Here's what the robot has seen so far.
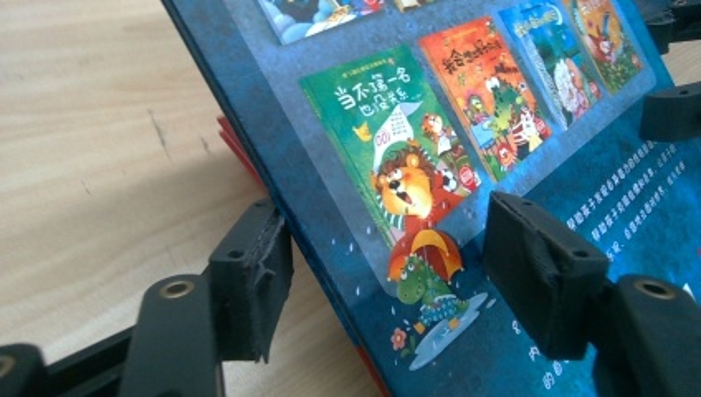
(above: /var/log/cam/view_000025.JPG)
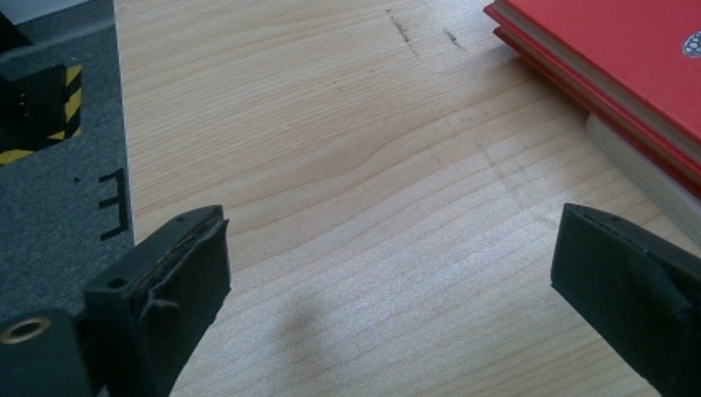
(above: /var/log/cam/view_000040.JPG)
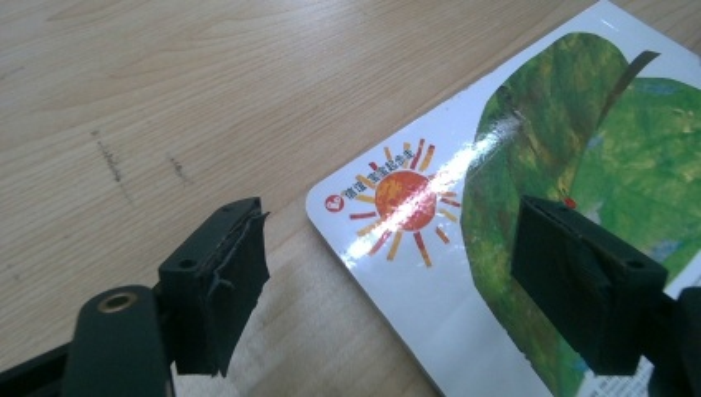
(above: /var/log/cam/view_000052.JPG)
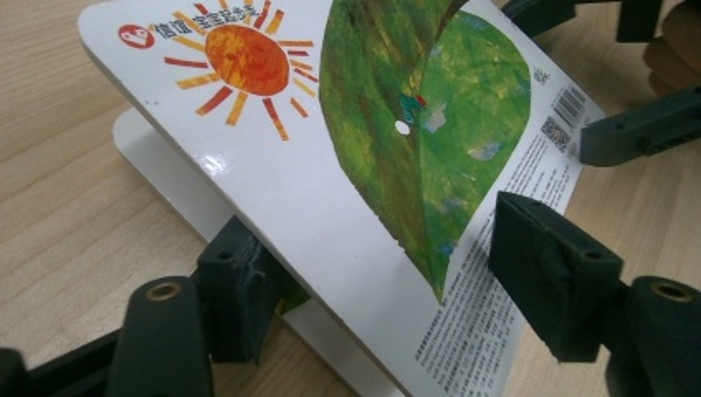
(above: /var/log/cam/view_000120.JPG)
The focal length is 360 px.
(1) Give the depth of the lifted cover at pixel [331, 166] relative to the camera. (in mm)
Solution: About 86 mm.
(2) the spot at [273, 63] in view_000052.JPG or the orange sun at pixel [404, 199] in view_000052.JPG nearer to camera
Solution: The orange sun at pixel [404, 199] in view_000052.JPG.
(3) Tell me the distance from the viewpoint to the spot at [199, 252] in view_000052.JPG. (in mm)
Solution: About 71 mm.
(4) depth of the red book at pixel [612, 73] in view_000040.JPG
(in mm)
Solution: About 122 mm.
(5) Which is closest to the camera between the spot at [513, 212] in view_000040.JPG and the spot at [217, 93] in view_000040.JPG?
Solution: The spot at [513, 212] in view_000040.JPG.
